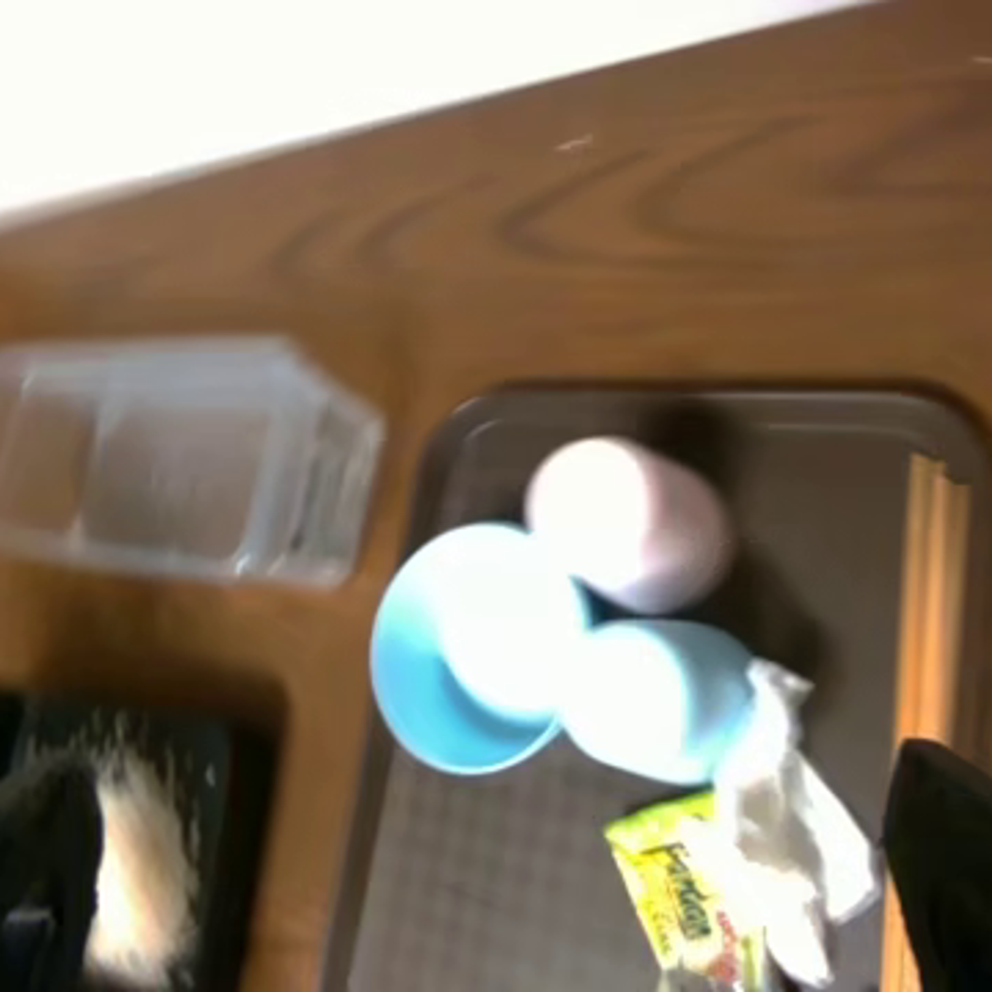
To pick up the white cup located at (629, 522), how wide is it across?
about 6.6 centimeters
